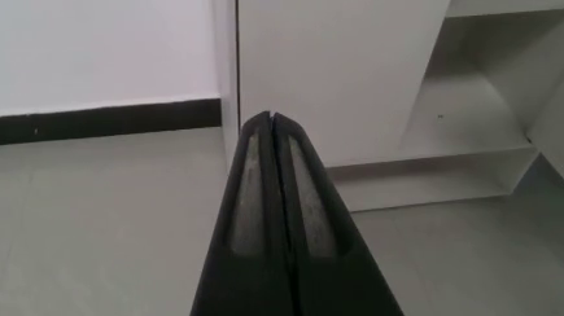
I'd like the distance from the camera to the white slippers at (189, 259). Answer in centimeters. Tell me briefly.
No white slippers in view, so I can't say.
Say the depth of the cabinet at (341, 23). Answer in centimeters. Use a full sentence.
The picture puts the cabinet at (341, 23) at a depth of 46 centimeters.
What's the length of the vector from point (289, 95) to point (409, 71), in centimeters? Use a full sentence.
Measured in 3D, the distance from point (289, 95) to point (409, 71) is 15 centimeters.
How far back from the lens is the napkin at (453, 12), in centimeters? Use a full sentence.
I can't answer that: there isn't a napkin in the photo.
